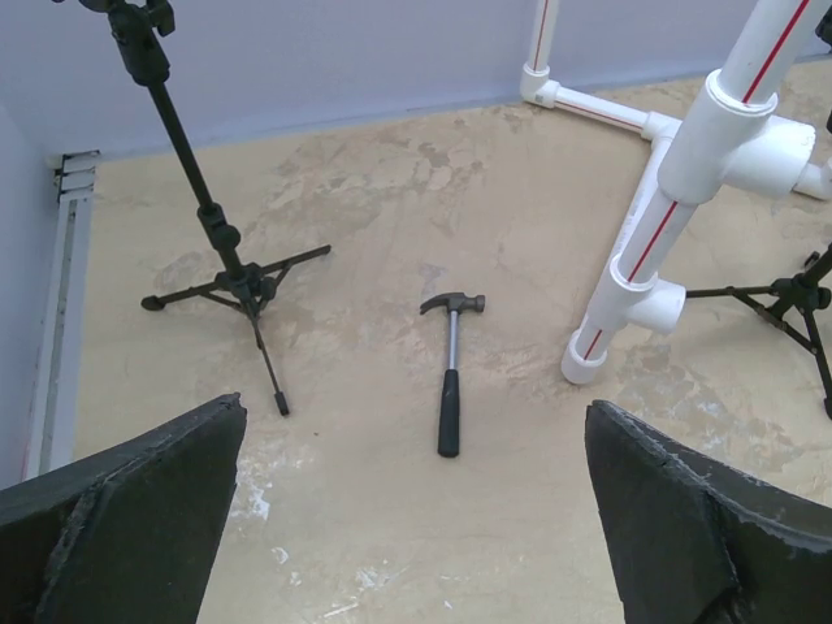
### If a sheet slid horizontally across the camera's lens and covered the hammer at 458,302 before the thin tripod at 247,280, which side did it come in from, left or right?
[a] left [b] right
b

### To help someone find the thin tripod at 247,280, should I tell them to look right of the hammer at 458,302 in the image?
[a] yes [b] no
b

